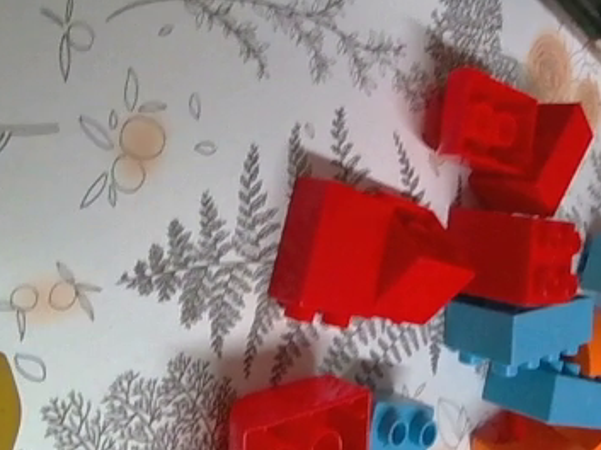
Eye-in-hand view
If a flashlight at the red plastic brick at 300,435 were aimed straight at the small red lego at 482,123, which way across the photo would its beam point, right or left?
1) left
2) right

2

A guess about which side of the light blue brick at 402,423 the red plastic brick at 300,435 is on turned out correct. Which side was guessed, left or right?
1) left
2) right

1

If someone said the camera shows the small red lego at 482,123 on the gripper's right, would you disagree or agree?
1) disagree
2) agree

2

